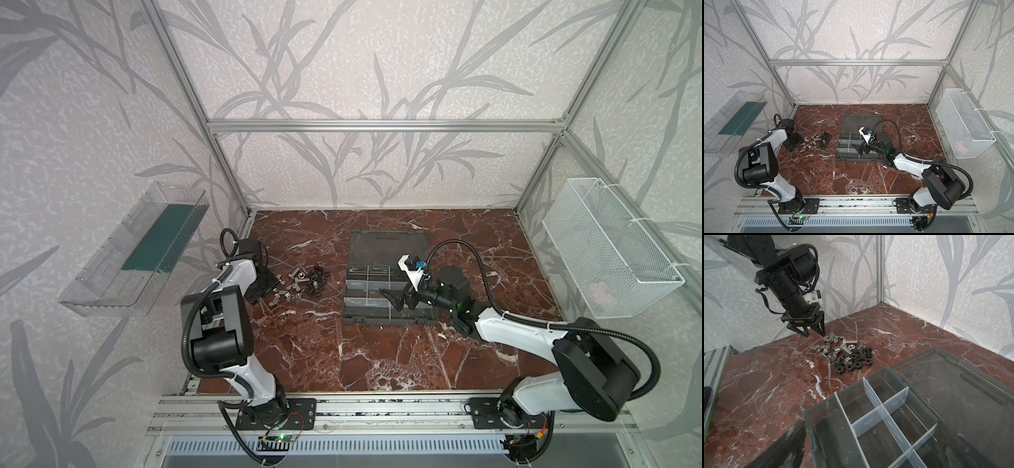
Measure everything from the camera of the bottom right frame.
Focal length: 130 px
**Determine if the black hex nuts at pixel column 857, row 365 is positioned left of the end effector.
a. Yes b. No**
a. Yes

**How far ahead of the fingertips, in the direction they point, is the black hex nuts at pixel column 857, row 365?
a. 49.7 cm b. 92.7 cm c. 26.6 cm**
c. 26.6 cm

